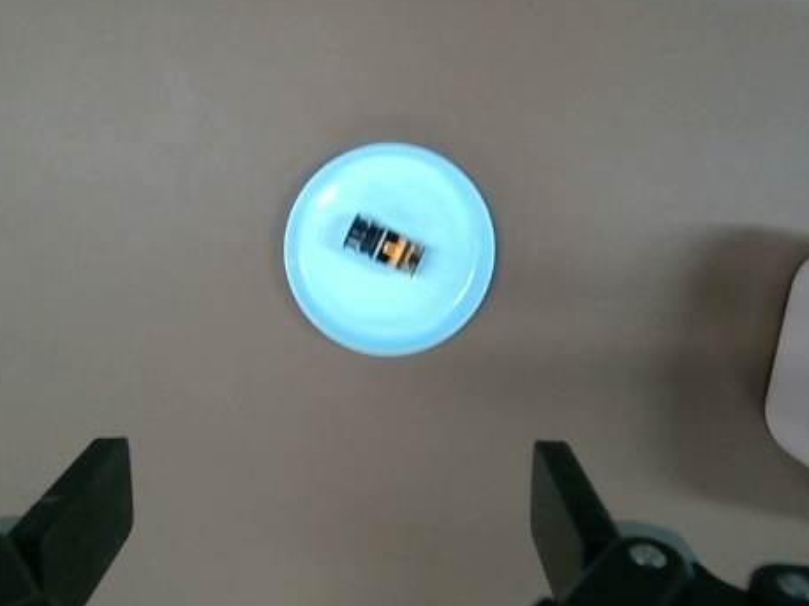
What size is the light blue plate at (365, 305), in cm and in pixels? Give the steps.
Actual size ≈ 18.8 cm
Edges: (389, 143), (389, 354)
Apparent size = 354 - 143 = 211 px
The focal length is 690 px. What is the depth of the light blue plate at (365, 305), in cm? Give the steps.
Depth = focal length * actual size / apparent size = 690 * 18.8 / 211 = 61.5 cm
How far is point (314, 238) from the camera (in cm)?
61.6
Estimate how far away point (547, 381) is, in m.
0.624
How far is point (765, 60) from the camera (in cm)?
62.0
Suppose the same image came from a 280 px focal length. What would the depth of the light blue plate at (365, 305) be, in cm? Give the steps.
Depth = focal length * actual size / apparent size = 280 * 18.8 / 211 = 24.9 cm
